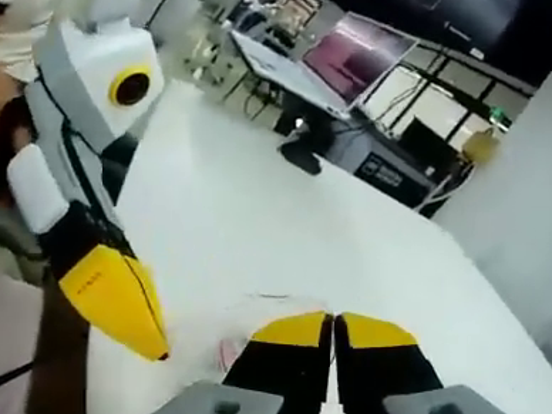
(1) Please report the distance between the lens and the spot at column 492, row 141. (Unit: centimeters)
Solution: Approx. 208.0 cm.
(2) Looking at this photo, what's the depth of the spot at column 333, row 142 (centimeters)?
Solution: Approx. 258.4 cm.
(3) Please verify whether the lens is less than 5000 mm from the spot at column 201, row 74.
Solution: Yes.
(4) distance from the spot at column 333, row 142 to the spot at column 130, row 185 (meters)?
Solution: Approx. 2.454 m.
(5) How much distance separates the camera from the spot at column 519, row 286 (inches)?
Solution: Approx. 74.7 in.
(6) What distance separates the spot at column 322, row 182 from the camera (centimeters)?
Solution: Approx. 63.4 cm.
